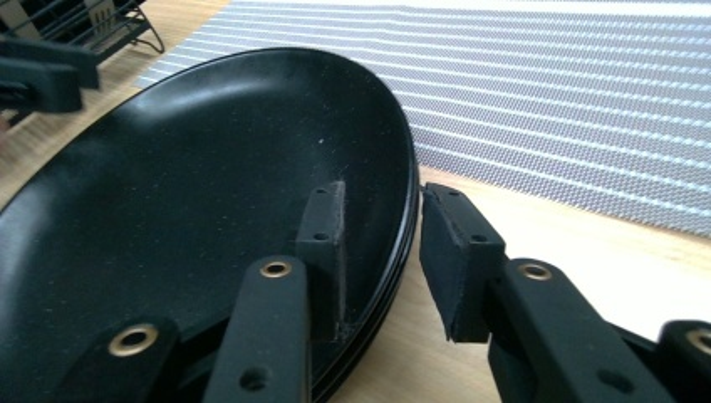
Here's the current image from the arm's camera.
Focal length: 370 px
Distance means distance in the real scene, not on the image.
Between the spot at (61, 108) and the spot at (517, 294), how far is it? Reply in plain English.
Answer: 220 mm
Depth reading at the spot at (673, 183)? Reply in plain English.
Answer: 152 mm, roughly.
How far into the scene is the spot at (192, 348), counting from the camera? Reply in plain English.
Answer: It's roughly 64 mm from the lens.
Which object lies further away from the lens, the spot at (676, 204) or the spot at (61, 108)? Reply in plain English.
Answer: The spot at (61, 108).
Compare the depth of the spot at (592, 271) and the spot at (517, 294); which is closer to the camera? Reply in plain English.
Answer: The spot at (517, 294).
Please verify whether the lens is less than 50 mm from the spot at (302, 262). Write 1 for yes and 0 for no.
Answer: 0
